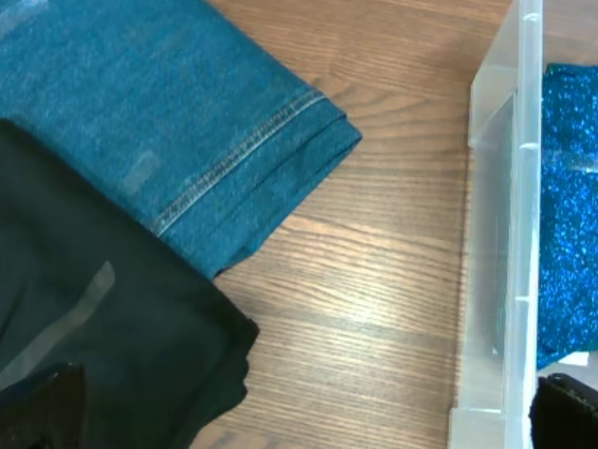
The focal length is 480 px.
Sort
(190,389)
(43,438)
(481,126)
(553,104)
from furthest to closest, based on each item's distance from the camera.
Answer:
(481,126)
(553,104)
(190,389)
(43,438)

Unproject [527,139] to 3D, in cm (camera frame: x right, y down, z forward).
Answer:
(11.7, -4.4, 23.9)

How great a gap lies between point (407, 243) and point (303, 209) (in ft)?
0.276

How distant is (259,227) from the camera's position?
337mm

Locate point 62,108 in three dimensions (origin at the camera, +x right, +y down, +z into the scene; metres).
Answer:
(-0.162, -0.080, 0.330)

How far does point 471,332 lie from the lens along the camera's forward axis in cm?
34.4

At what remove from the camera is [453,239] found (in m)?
0.366

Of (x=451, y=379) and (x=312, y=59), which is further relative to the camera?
(x=312, y=59)

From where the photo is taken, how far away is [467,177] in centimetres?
38.0

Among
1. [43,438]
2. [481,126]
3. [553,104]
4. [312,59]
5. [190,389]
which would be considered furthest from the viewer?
[312,59]

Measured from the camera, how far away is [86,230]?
0.968ft

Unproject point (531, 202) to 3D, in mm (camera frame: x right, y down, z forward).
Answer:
(113, -11, 226)

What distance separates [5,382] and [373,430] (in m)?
0.239

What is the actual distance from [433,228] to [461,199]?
3.5 centimetres

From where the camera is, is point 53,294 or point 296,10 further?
point 296,10

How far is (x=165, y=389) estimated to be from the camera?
0.289 meters

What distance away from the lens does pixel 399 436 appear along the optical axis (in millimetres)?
329

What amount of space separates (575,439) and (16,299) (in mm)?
322

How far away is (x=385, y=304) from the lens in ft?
1.157

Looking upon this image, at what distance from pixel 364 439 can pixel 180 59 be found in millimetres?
300

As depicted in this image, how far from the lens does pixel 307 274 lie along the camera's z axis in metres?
0.357

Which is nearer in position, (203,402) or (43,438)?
(43,438)
